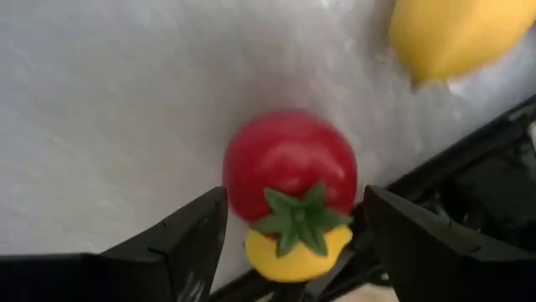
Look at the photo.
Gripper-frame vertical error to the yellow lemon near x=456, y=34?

up 6.1 centimeters

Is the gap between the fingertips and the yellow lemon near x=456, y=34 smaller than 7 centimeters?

no

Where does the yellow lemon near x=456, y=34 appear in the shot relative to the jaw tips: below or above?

above

